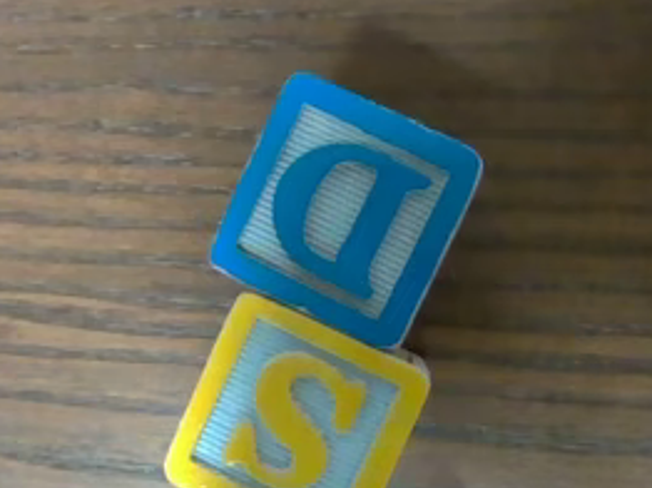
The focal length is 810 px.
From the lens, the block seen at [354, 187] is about 11.1 centimetres away.
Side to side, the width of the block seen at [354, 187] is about 2.9 centimetres.
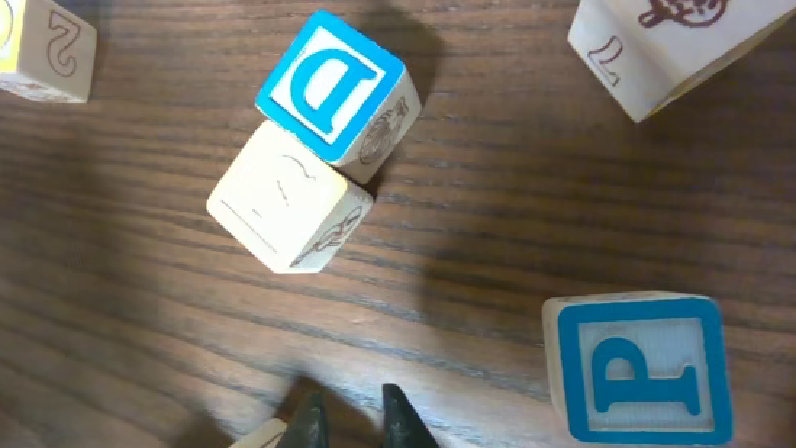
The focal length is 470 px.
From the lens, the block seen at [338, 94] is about 11.7 centimetres away.
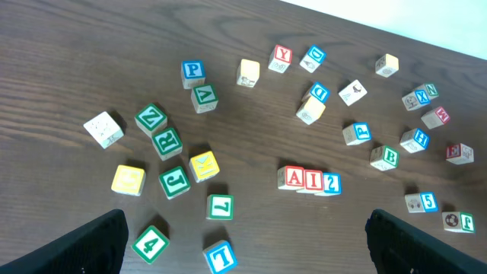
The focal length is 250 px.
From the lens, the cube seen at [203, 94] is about 35.0 centimetres away.
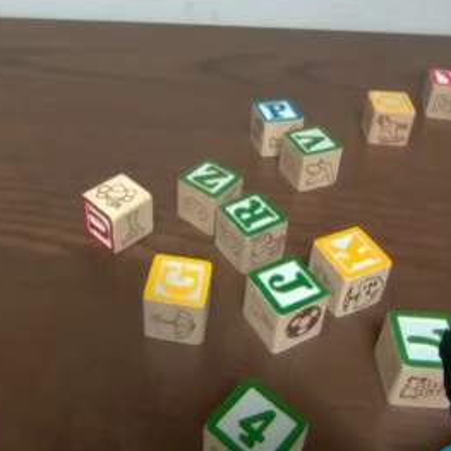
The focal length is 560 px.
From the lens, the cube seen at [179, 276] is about 27.6 centimetres away.
